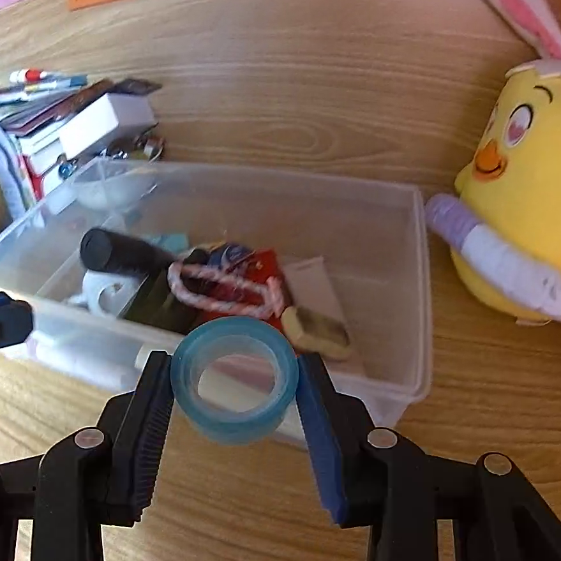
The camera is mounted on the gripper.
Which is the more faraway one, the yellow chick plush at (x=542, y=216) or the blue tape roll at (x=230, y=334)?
yellow chick plush
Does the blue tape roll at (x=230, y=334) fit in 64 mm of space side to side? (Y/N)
Y
